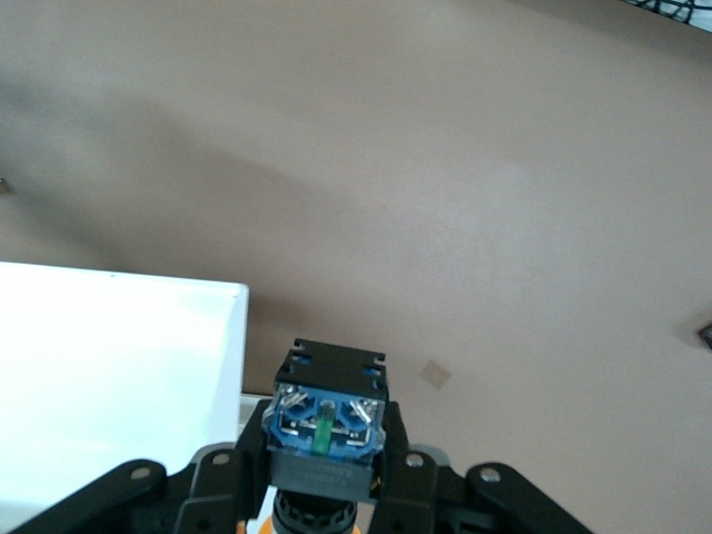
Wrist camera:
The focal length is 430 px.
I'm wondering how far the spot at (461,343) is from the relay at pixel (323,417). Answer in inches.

Around 15.3 in

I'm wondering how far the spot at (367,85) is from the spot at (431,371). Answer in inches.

Around 13.2 in

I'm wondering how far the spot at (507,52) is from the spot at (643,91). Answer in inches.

Around 6.0 in

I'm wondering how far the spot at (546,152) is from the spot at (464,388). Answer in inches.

Around 11.1 in

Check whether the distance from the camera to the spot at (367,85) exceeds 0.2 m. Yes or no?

Yes

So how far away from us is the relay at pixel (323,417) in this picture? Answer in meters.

Around 0.127 m

